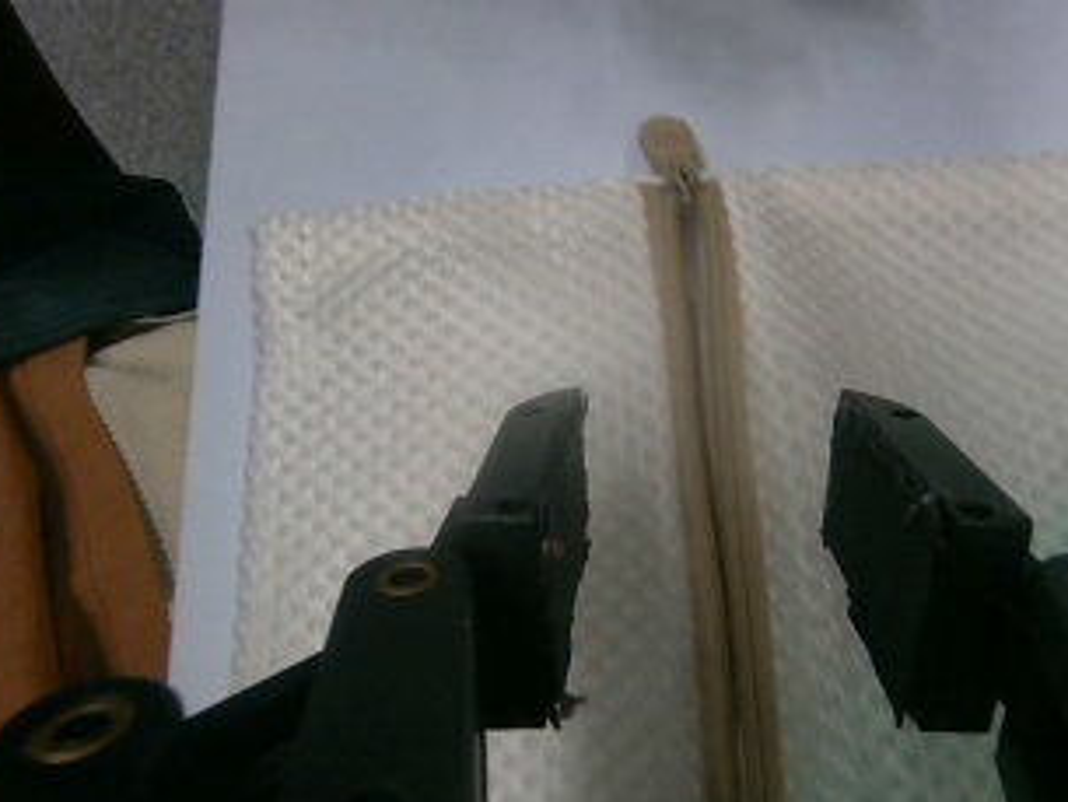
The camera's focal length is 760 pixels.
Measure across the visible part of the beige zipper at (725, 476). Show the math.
Real size ~ 1.2 cm
Endpoints: (682, 481), (752, 474)
Size in pixels = sqrt((752 - 682)**2 + (481 - 474)**2) = 70 px
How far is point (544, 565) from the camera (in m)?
0.077
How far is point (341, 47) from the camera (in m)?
0.166
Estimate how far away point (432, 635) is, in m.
0.062
